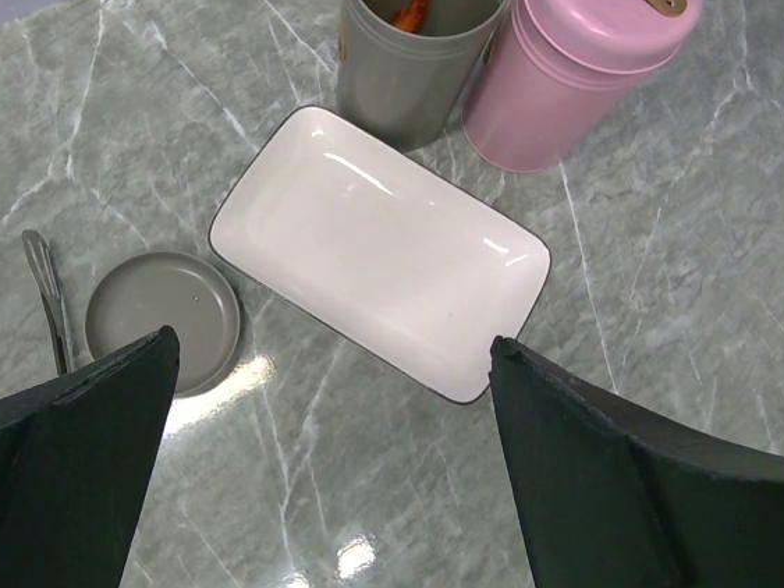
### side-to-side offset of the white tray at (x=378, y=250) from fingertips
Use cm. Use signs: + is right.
+2.2

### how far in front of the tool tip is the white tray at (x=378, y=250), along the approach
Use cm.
22.7

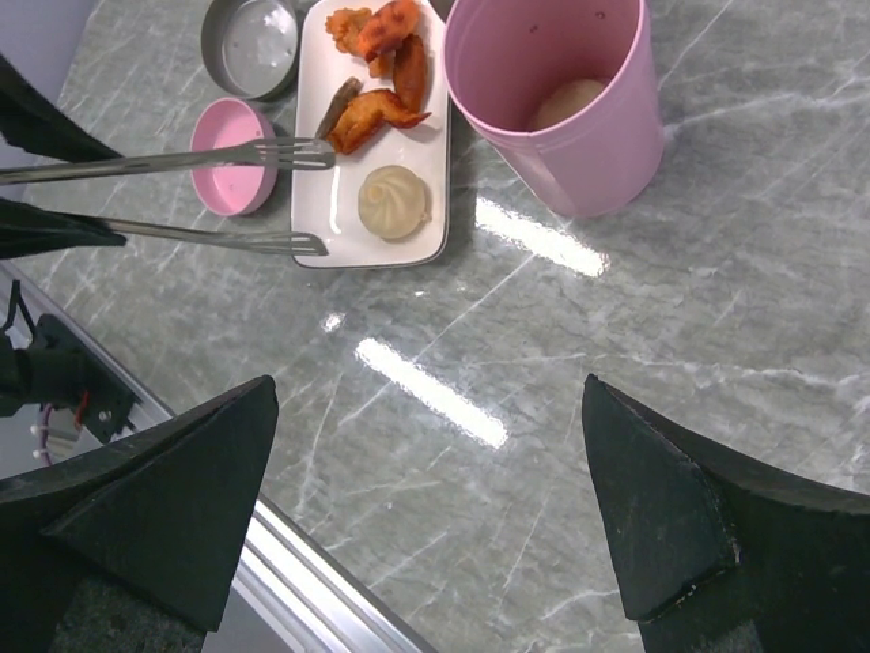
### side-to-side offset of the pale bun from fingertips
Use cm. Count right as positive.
+9.8

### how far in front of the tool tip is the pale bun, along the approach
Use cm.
30.4

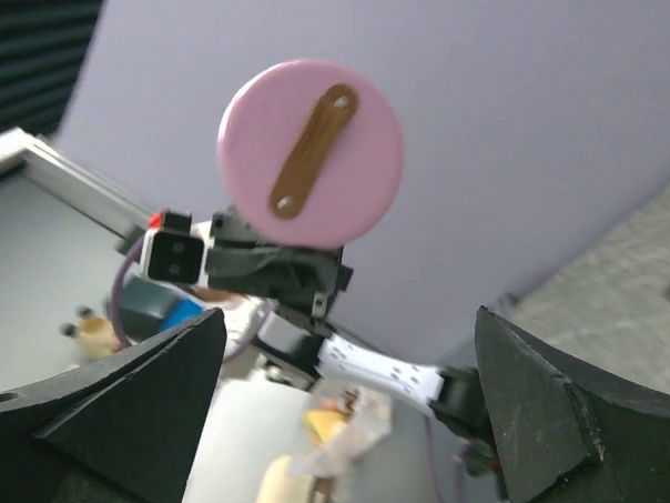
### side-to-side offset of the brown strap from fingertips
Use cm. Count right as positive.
-2.3

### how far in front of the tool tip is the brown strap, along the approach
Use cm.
12.1

